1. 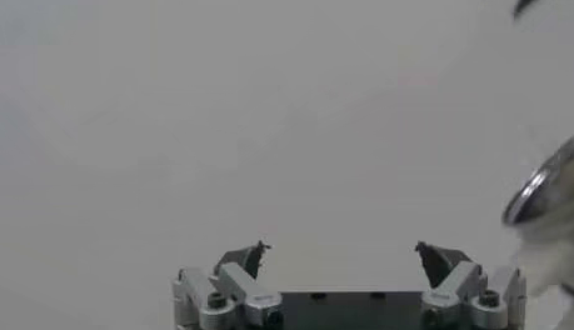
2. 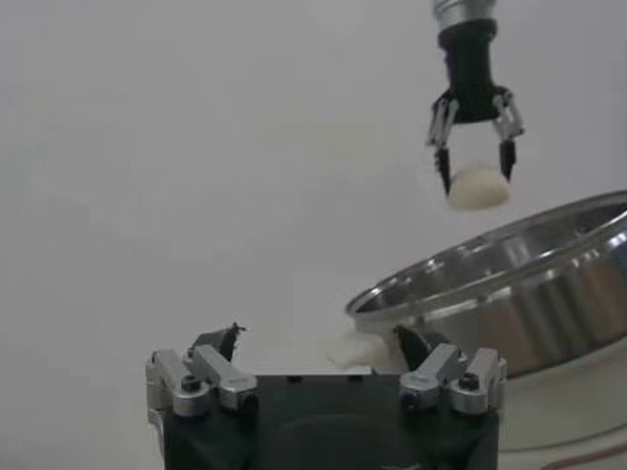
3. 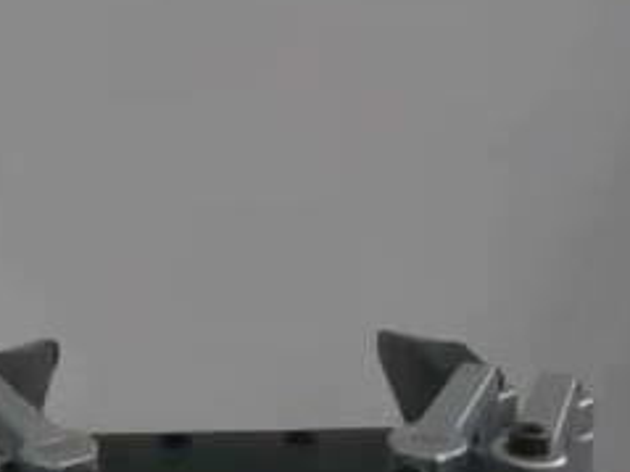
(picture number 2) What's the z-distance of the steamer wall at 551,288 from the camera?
That's 0.293 m.

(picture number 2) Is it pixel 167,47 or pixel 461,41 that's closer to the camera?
Pixel 461,41 is closest.

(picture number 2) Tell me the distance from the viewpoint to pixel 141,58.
The camera is 0.667 m from pixel 141,58.

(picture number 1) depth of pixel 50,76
0.719 m from the camera.

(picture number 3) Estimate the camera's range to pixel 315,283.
0.529 m or so.

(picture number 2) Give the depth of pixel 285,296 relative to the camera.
Close to 0.691 m.

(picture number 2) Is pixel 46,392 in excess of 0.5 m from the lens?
yes

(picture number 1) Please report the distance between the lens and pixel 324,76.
It's 0.653 m away.

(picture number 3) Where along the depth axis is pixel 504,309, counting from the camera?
It's roughly 0.558 m from the lens.

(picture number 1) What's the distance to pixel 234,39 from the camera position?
I'd say 0.682 m.

